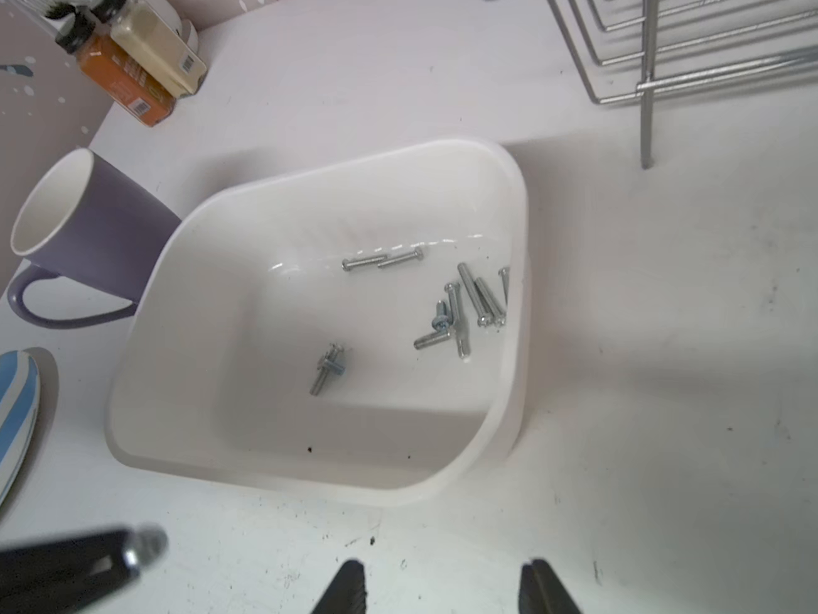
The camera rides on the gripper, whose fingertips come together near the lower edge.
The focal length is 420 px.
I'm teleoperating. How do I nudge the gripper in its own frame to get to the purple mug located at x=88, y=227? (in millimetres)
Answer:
Move 233 mm to the left, 25 mm up and 214 mm forward.
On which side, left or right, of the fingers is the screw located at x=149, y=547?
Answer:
For the screw located at x=149, y=547, it's left.
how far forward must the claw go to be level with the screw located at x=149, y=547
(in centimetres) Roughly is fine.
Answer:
1 cm ahead.
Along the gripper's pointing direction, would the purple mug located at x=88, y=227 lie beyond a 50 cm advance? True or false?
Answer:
False.
